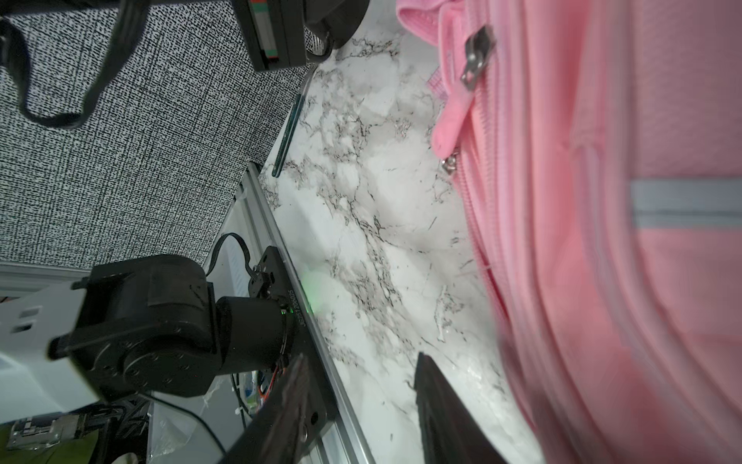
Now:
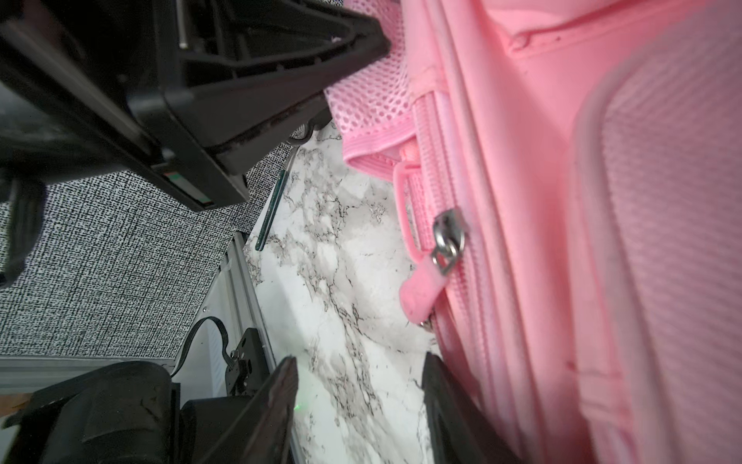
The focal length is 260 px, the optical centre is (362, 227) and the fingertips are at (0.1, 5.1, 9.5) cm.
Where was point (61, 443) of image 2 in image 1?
[128, 304]
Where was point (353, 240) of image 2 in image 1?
[375, 157]
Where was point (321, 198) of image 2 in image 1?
[341, 119]
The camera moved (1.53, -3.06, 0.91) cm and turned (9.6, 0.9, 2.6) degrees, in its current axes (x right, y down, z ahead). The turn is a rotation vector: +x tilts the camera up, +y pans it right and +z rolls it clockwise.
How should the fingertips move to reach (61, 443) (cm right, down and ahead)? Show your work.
In image 1: (128, 304)
Lens distortion: small, but non-square pixels can throw off triangulation
Depth ≈ 14.9 cm
Right of the camera ≈ -17.3 cm
Down from the camera ≈ 11.6 cm
Offset = (right, down, depth) − fingertips = (-17.3, 11.6, 14.9) − (0.1, 5.1, 9.5) = (-17.4, 6.5, 5.4) cm
Between the fingers? no
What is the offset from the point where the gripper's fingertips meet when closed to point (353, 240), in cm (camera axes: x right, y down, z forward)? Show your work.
In image 1: (375, 157)
Lens distortion: small, but non-square pixels can throw off triangulation
Depth ≈ 23.8 cm
Right of the camera = (x − centre x) × depth ÷ focal length = (353 − 362) × 23.8 ÷ 260 = -0.8 cm
Down from the camera = (y − centre y) × depth ÷ focal length = (240 − 227) × 23.8 ÷ 260 = 1.2 cm
Offset = (right, down, depth) − fingertips = (-0.8, 1.2, 23.8) − (0.1, 5.1, 9.5) = (-0.9, -3.9, 14.3) cm
Between the fingers? no
